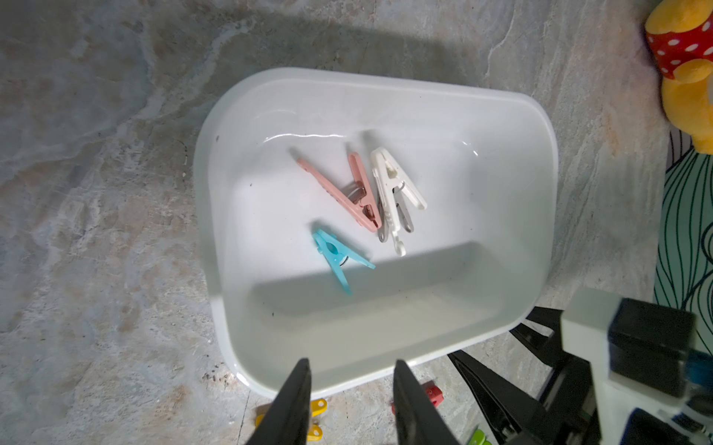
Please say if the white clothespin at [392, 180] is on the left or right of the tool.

For the white clothespin at [392, 180], it's right.

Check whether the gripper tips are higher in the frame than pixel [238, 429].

Yes.

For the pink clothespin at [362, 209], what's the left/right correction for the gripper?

9 mm right, approximately.

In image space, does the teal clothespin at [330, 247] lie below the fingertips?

No.

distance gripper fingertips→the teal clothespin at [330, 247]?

110 mm from the fingertips.

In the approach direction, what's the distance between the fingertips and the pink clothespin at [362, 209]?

Roughly 123 mm.

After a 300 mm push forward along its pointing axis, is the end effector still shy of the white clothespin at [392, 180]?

no

